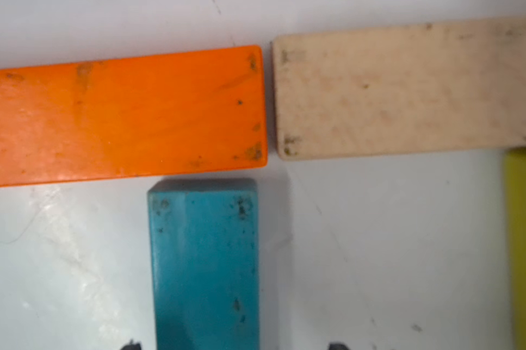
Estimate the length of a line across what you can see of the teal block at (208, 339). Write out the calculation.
Physical span ~ 2.8 cm
Edge pixels: (156, 341), (260, 339)
Apparent span = sqrt((260 - 156)**2 + (341 - 339)**2) = 104 px
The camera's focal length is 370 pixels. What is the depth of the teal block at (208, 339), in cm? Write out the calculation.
Distance = focal length * physical span / apparent span = 370 * 2.8 / 104 = 10.0 cm
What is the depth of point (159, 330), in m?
0.096
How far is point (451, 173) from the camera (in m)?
0.103
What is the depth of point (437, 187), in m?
0.104
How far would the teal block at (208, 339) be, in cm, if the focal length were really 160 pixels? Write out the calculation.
Distance = focal length * physical span / apparent span = 160 * 2.8 / 104 = 4.3 cm
